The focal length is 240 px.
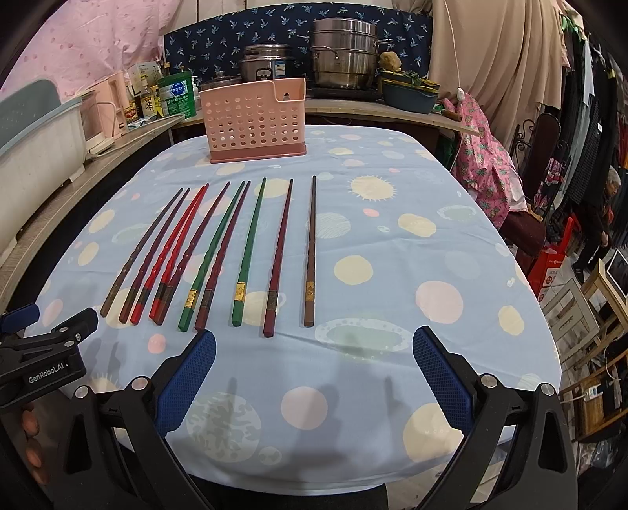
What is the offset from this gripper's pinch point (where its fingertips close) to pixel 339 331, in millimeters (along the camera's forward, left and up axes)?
(48, -17, -14)

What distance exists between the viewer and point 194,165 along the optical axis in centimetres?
40.6

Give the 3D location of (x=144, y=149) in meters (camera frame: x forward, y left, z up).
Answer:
(0.500, 0.479, 0.321)

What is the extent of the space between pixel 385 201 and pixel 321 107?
1.757 feet

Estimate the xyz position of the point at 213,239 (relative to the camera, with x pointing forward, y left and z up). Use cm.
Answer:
(24.4, 11.0, 2.7)

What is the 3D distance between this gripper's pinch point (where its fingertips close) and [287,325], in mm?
57

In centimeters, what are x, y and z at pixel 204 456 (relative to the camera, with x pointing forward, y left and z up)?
(10.7, 7.1, -12.4)

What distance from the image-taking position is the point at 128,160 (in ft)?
1.439

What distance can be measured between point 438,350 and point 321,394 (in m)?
0.088

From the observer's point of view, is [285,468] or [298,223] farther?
[298,223]

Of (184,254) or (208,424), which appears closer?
(208,424)

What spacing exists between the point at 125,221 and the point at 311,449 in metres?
0.386

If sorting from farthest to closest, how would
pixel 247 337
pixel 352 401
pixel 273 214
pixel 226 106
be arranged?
1. pixel 226 106
2. pixel 273 214
3. pixel 247 337
4. pixel 352 401

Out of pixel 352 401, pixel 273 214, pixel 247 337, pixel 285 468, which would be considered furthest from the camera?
pixel 273 214

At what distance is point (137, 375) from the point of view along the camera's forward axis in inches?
5.55

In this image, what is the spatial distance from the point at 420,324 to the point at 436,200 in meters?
0.208

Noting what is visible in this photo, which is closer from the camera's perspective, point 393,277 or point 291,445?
point 291,445

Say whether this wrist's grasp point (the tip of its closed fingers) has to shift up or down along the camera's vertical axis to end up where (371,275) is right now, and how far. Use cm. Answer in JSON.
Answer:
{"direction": "up", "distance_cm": 2.6}

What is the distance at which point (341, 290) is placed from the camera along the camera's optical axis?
204 millimetres

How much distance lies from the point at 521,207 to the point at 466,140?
1.309ft

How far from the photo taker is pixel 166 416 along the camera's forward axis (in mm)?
57

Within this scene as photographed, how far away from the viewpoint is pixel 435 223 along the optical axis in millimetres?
268

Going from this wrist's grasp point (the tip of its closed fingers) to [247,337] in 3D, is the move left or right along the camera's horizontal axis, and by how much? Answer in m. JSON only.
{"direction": "left", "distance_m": 0.053}

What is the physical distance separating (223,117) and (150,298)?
0.326 meters

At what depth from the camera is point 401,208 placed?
29.0 centimetres

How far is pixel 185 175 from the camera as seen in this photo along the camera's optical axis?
1.240 feet

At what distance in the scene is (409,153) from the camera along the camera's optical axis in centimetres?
43.7
